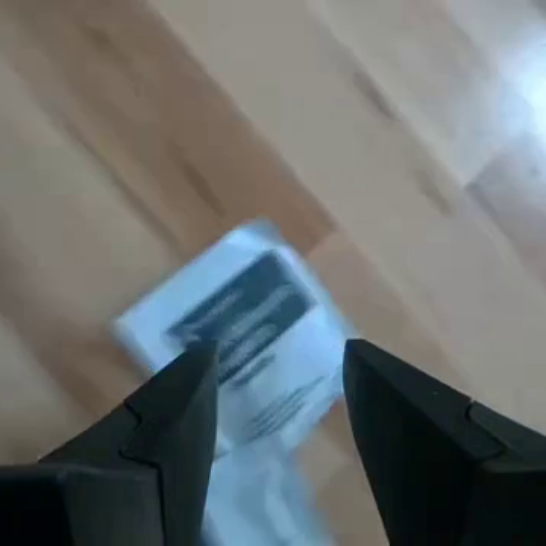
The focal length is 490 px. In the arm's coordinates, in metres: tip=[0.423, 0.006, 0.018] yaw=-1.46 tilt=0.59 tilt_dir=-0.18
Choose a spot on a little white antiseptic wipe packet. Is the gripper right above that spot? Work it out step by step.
Little white antiseptic wipe packet: pixel (243, 301)
Where the gripper would land: (262, 360)
Offset right in the image ≈ -0.005 m
Offset up in the image ≈ 0.016 m
Image right, in the arm's axes = (cos(yaw), sin(yaw)) = (cos(-1.46), sin(-1.46)) = (0.111, -0.994)
Image up, in the arm's axes = (-sin(yaw), cos(yaw)) = (0.994, 0.111)
Move = offset right * image right + offset up * image up = -0.005 * (0.111, -0.994) + 0.016 * (0.994, 0.111) = (0.015, 0.007) m
Goal = tip + move = (0.423, 0.006) + (0.015, 0.007) = (0.438, 0.013) m
Length of the move = sqrt(0.015^2 + 0.007^2) = 0.017 m
Lined up (within 0.02 m)? 0.017 < 0.02, so yes
